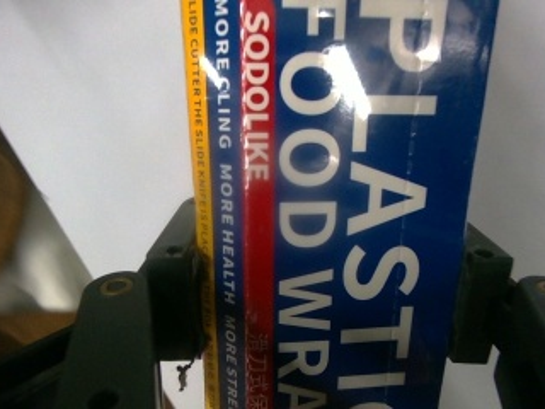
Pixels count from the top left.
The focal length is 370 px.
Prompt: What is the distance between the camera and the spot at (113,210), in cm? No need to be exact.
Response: It's 20 cm away.

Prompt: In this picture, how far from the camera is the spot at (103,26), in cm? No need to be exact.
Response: The depth is 20 cm.

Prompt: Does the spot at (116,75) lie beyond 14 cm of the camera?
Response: yes

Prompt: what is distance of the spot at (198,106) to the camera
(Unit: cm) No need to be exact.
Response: About 7 cm from the camera.

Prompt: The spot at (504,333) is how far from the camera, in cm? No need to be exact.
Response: It's about 7 cm away.

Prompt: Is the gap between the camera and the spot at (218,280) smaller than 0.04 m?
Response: no

